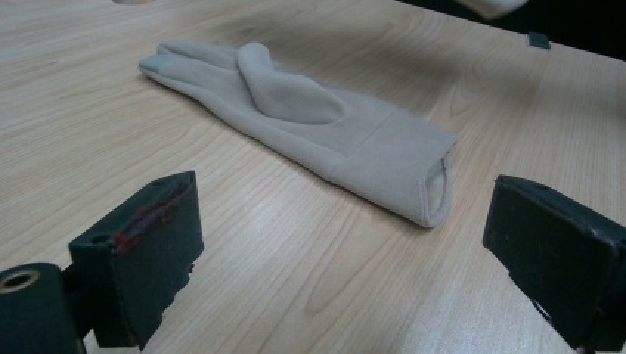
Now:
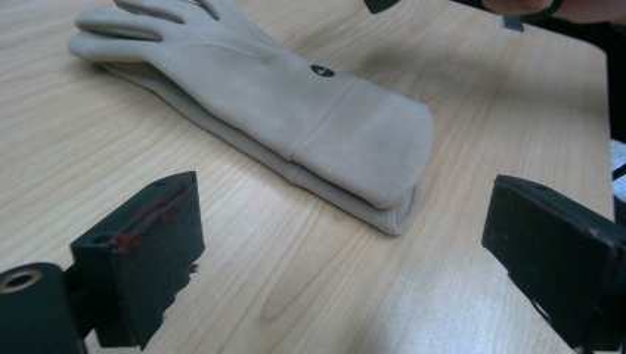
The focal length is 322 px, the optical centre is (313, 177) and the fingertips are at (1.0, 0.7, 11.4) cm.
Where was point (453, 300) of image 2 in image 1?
[495, 300]
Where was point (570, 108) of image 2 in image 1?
[603, 119]
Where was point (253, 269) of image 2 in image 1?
[297, 263]
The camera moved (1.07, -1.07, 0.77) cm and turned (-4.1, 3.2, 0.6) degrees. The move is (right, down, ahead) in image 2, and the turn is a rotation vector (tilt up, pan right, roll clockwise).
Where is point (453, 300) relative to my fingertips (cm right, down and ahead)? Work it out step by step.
In image 1: (495, 300)
Lens distortion: small
With the camera's turn undone = (495, 300) rotated by (4.1, -3.2, -0.6) degrees = (469, 269)
Parallax in y = 269 - 300 = -31 px
Pixels from centre = 269 - 177 = 92 px
Depth = (focal length × move down - pixels from centre × move ahead) / parallax = (322 × (-1.07) - 92 × 0.77) / (-31) = (-344.54 - 70.84) / (-31) = -415.38 / (-31) = 13.4 cm
Right of the camera = (x - centre x) × depth / focal length = (453 - 313) × 13.4 / 322 = 5.8 cm
Down from the camera = (y - centre y) × depth / focal length = (300 - 177) × 13.4 / 322 = 5.1 cm
Offset = (right, down, depth) - fingertips = (5.8, 5.1, 13.4) - (1.0, 0.7, 11.4) = (4.8, 4.4, 2.0) cm
Would the fingertips close on that exact spot? no
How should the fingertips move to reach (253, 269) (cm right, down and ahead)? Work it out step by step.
In image 1: (297, 263)
Lens distortion: small
With the camera's turn undone = (297, 263) rotated by (4.1, -3.2, -0.6) degrees = (280, 239)
Parallax in y = 239 - 269 = -30 px
Pixels from centre = 239 - 177 = 62 px
Depth = (focal length × move down - pixels from centre × move ahead) / parallax = (322 × (-1.07) - 62 × 0.77) / (-30) = (-344.54 - 47.74) / (-30) = -392.28 / (-30) = 13.1 cm
Right of the camera = (x - centre x) × depth / focal length = (253 - 313) × 13.1 / 322 = -2.4 cm
Down from the camera = (y - centre y) × depth / focal length = (269 - 177) × 13.1 / 322 = 3.7 cm
Offset = (right, down, depth) - fingertips = (-2.4, 3.7, 13.1) - (1.0, 0.7, 11.4) = (-3.4, 3.0, 1.7) cm
Would the fingertips close on that exact spot? no
